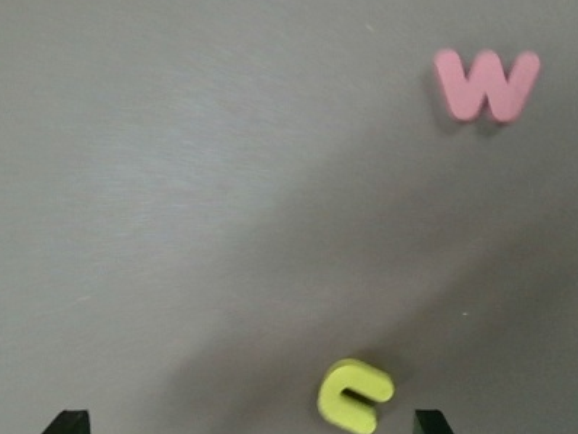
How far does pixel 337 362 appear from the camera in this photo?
0.211 meters

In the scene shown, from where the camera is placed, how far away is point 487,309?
0.677 ft

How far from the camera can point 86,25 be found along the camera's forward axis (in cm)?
21.0

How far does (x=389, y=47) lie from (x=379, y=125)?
0.028 m

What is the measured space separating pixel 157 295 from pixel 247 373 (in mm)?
45

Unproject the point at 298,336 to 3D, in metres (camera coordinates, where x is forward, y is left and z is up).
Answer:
(0.212, -0.004, -0.045)

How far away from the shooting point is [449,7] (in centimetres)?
20.0

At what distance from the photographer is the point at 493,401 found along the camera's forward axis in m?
0.209

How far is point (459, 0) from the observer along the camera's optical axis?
0.200m

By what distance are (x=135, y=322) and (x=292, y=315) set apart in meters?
0.060

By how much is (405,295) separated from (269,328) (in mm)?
52

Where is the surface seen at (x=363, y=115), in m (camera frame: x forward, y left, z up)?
(0.205, -0.027, 0.037)

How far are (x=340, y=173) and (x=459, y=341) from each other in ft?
0.250

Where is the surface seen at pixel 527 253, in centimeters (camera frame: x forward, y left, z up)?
(20.4, -8.7, -1.3)

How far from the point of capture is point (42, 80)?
21.2cm

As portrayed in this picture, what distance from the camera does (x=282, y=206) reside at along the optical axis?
0.209 meters

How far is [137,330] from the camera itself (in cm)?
21.6

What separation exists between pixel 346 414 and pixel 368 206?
76 millimetres
